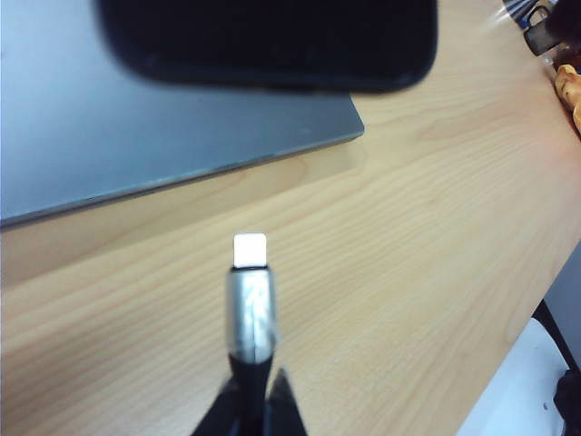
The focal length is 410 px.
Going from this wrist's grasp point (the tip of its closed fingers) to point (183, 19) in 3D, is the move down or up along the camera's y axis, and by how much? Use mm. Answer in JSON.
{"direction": "up", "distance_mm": 75}

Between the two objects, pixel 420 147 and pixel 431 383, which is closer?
pixel 431 383

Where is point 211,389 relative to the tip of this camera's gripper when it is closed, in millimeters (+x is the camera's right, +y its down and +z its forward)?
(-28, 34, 81)

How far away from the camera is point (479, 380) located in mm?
298

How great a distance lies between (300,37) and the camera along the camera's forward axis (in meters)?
0.087

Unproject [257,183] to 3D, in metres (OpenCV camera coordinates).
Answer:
(-0.023, -0.020, 0.231)

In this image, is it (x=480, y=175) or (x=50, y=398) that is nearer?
(x=50, y=398)

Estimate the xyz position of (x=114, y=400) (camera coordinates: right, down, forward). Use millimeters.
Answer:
(-67, 67, 152)

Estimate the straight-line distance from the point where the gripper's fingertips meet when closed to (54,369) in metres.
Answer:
0.091

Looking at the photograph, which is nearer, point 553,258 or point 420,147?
point 420,147

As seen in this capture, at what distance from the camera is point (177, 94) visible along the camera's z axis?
0.634 feet

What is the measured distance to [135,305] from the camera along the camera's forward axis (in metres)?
0.168

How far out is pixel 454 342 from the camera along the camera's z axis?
29.4 cm

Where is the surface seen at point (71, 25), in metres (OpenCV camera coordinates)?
(-0.094, -0.080, 0.171)

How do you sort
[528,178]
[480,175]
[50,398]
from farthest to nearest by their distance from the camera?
1. [528,178]
2. [480,175]
3. [50,398]

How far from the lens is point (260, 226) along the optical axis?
0.728 feet

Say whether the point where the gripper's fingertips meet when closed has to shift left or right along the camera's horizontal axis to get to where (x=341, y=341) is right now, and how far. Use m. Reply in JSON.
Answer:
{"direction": "right", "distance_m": 0.033}

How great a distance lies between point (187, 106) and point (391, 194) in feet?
0.561

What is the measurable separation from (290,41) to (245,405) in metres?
0.075

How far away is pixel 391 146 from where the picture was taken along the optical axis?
0.332 metres

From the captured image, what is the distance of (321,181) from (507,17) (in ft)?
2.080

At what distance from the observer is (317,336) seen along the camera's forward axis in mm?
220

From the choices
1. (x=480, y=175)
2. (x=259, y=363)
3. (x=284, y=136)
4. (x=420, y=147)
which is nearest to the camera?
(x=259, y=363)

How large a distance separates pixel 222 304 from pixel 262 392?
111 millimetres

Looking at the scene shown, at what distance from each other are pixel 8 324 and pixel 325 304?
0.480ft

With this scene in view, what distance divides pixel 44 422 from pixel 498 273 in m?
0.352

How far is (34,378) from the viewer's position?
0.459ft
